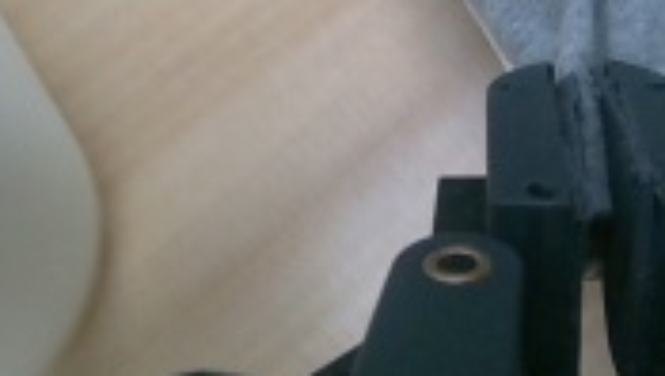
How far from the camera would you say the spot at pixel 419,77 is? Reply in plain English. 5.6 in, roughly.
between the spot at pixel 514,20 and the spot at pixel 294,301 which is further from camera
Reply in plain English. The farther one is the spot at pixel 294,301.
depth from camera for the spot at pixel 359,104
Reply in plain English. It's 5.8 in away.
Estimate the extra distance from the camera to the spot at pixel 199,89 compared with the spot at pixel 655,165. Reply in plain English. 3.4 in farther.
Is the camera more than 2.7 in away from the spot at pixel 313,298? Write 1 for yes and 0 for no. 1
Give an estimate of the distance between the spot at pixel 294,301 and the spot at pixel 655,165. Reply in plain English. approx 3.1 in
